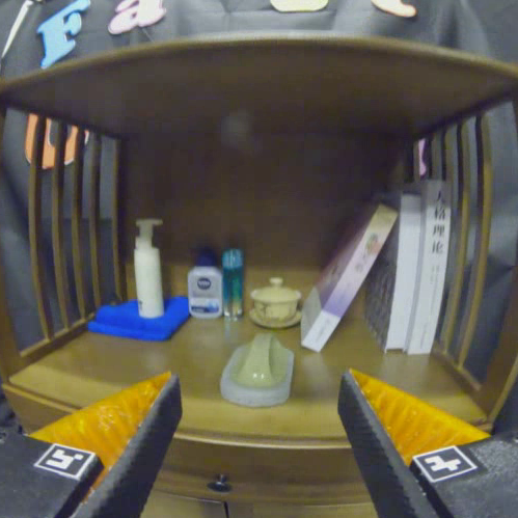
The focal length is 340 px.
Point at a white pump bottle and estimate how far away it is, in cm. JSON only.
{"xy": [147, 266], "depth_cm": 52.9}
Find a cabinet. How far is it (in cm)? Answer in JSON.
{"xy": [213, 199], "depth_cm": 58.1}
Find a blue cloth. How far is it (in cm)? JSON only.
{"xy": [138, 327], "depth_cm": 48.0}
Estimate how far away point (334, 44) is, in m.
0.213
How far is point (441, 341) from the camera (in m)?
0.397
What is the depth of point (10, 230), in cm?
93.6
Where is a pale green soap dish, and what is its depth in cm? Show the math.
Location: (257, 370)
Endpoints: (225, 367), (292, 372)
Size in the image = sqrt((292 - 225)^2 + (372 - 367)^2) = 67 px
Actual size ≈ 7.1 cm
Distance = focal length * actual size / size in the image = 340 * 7.1 / 67 = 36.0 cm
